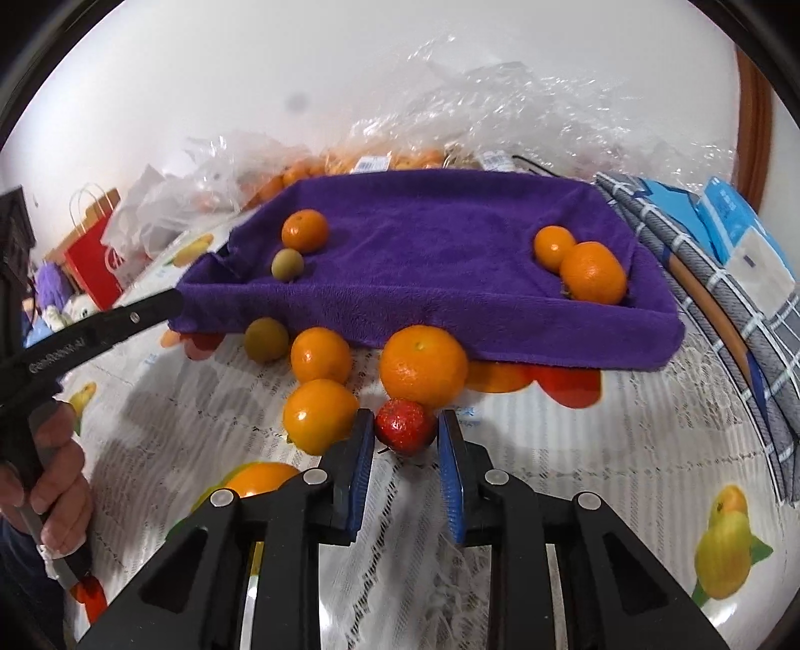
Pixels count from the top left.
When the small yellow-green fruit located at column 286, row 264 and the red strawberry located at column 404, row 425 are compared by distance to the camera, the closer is the red strawberry.
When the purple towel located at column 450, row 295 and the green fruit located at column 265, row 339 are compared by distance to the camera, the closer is the purple towel.
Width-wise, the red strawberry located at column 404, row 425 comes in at 24 millimeters.
